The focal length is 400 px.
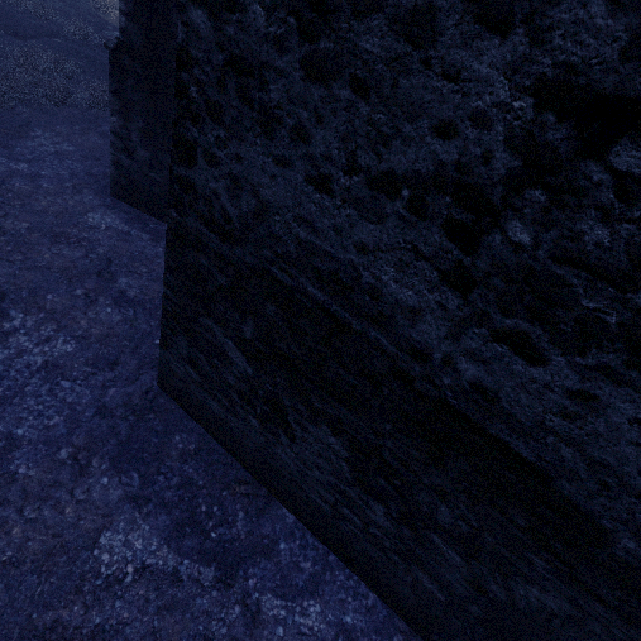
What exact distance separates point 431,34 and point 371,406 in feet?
6.46

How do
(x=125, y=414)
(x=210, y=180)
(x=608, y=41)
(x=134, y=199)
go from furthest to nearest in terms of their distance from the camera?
1. (x=134, y=199)
2. (x=125, y=414)
3. (x=210, y=180)
4. (x=608, y=41)

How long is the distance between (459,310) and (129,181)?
6129 mm

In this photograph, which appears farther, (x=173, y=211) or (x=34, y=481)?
(x=34, y=481)

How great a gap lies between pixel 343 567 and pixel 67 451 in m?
2.71

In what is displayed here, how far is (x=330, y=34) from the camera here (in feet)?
5.79

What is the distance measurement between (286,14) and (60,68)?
1017 centimetres

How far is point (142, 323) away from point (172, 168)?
8.94 feet

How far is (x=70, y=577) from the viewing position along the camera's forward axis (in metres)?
3.18

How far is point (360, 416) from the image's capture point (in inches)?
106

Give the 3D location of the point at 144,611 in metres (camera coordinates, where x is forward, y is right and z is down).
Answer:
(3.15, -1.31, 2.18)

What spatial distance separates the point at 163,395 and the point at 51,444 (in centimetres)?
105

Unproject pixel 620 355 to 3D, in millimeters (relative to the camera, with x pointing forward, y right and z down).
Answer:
(1565, 1196, 140)

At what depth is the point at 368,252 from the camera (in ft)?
6.91

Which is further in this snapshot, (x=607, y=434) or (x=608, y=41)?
(x=607, y=434)

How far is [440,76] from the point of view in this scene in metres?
1.56

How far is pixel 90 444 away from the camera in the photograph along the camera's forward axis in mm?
3891

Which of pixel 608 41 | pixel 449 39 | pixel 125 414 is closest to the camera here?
pixel 608 41

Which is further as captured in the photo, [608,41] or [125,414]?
[125,414]

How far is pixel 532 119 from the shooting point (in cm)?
143

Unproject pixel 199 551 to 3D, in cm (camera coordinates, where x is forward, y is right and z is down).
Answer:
(352, -102, 195)

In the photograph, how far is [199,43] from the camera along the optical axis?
224cm

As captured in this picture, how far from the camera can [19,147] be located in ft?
22.7
